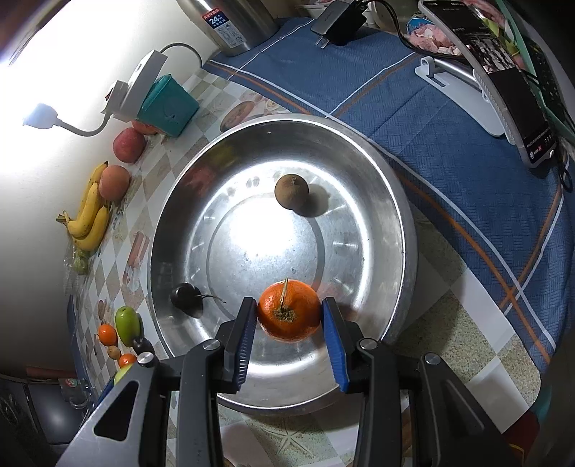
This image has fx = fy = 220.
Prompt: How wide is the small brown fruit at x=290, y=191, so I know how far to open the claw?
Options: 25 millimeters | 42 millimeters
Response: 25 millimeters

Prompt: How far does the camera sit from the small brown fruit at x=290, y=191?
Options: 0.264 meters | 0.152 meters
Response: 0.152 meters

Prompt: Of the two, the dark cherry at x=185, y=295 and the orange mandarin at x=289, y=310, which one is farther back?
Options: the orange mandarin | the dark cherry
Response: the dark cherry

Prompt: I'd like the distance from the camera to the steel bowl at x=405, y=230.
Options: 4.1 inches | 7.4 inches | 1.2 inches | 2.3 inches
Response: 4.1 inches

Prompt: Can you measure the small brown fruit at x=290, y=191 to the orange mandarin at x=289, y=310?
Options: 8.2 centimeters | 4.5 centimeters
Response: 8.2 centimeters

